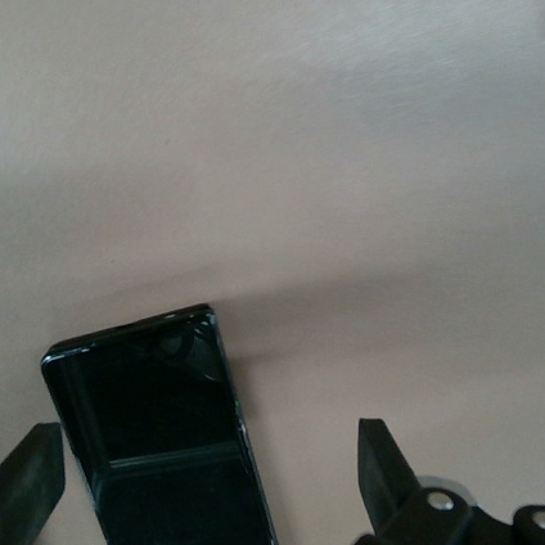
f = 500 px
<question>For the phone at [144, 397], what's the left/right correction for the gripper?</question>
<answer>left: 3.1 centimetres</answer>
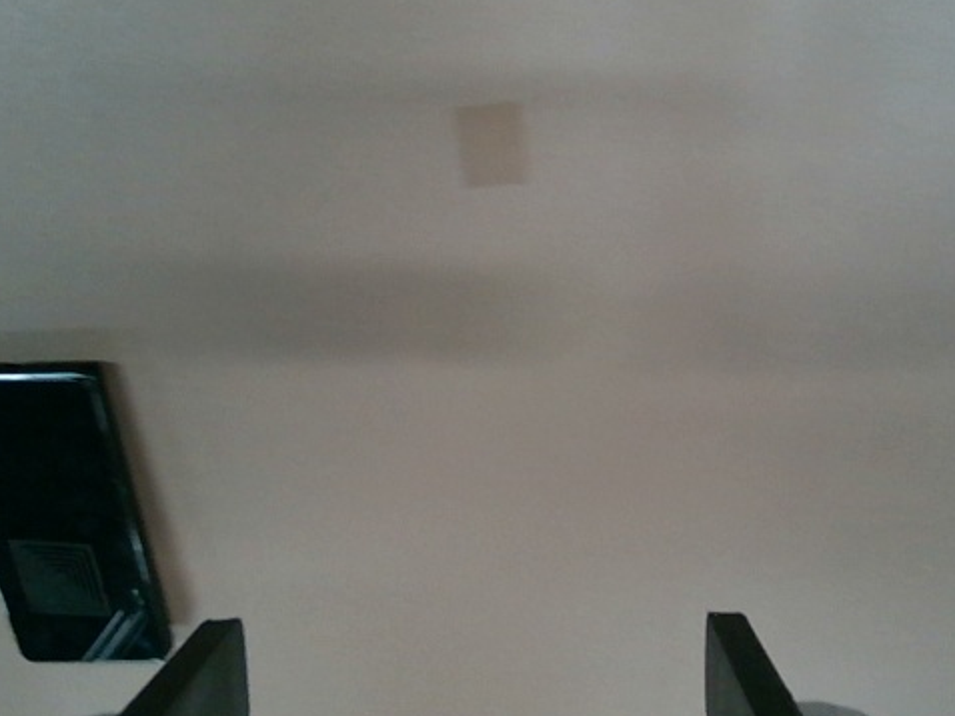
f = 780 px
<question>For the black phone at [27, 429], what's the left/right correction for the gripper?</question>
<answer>left: 20.1 centimetres</answer>
